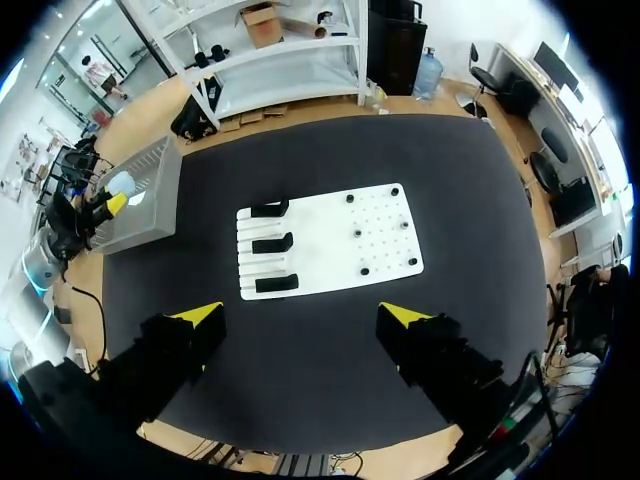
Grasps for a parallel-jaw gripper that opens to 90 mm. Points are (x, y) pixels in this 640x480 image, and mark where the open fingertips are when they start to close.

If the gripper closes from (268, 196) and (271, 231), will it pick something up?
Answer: Yes

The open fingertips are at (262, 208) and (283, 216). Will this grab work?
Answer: No

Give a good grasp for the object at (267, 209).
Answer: [[271, 201], [273, 224]]

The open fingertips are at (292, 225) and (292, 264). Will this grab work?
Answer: Yes

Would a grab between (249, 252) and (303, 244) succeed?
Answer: Yes

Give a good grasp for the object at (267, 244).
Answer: [[274, 234], [277, 260]]

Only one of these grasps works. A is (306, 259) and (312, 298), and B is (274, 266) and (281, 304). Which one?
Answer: B

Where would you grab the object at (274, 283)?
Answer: [[278, 271], [281, 298]]

